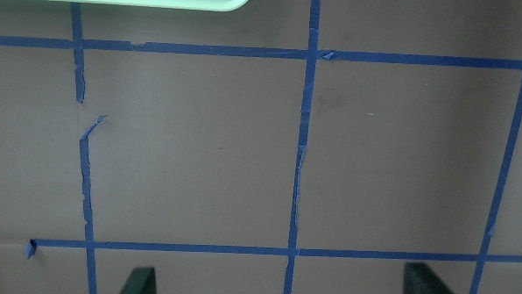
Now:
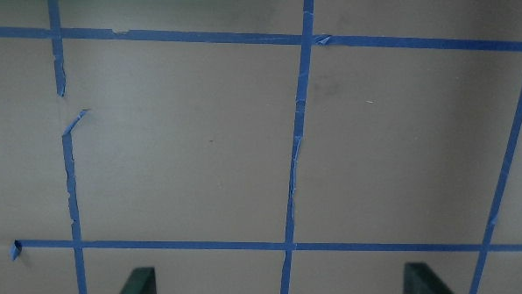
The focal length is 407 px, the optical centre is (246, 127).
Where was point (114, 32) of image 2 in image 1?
[132, 44]
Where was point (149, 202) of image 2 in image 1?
[159, 205]
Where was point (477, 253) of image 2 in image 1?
[475, 263]
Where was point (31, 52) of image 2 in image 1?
[54, 61]
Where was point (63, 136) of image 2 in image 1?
[80, 140]
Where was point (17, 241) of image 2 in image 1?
[32, 240]
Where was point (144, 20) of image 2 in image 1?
[160, 34]
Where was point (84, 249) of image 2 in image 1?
[96, 250]
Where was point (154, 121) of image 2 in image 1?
[166, 128]
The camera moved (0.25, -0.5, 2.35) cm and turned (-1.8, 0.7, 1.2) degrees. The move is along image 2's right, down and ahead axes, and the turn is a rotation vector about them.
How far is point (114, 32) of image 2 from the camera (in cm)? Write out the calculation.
Match in image 1: (132, 44)
Lens distortion: small
Corrected for the turn = (132, 44) rotated by (1.8, -0.7, -1.2) degrees = (124, 33)
Disparity in x = 124 - 114 = 10 px
Pixels from centre = 124 - 246 = -122 px
Depth = (focal length * move right - pixels from centre * move ahead) / disparity = (407 * 0.25 - (-122) * 2.35) / 10 = (101.75 - (-286.7)) / 10 = 388.45 / 10 = 38.8 cm
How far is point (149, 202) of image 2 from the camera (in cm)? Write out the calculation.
Match in image 1: (159, 205)
Lens distortion: small
Corrected for the turn = (159, 205) rotated by (1.8, -0.7, -1.2) degrees = (156, 194)
Disparity in y = 194 - 202 = -8 px, too small to triangulate
Depth ≈ 45.0 cm
